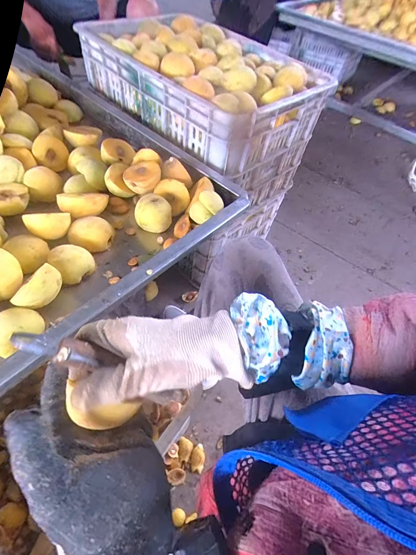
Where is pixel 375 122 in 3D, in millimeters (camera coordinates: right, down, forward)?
(1003, -926, 1709)

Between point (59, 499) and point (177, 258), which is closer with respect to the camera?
point (59, 499)

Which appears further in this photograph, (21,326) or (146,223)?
(146,223)

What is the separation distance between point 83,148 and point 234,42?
1.452ft

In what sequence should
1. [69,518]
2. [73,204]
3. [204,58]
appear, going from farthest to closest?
[204,58] > [73,204] > [69,518]

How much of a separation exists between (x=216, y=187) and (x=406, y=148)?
166.3cm

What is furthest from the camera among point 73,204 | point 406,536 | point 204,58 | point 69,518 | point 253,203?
point 253,203

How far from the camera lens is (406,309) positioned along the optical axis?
0.834 feet

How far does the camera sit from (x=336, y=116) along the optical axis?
163.4 centimetres

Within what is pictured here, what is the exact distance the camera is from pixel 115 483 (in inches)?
8.06

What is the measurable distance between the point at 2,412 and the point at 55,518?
443 millimetres

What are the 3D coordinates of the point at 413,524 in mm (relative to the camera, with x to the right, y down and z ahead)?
(85, 103, 121)

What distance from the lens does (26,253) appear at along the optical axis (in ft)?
1.349

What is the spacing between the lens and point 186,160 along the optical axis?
54.0 cm

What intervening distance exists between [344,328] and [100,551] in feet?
0.787

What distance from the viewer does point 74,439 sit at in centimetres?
23.3

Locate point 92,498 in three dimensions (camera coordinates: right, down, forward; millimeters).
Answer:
(-77, 147, 191)

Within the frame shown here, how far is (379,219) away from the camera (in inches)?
49.61

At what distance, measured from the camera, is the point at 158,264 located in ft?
1.288

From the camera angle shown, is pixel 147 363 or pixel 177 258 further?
pixel 177 258

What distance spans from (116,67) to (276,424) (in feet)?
2.401

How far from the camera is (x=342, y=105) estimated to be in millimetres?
1644

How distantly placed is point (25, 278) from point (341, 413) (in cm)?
42.6
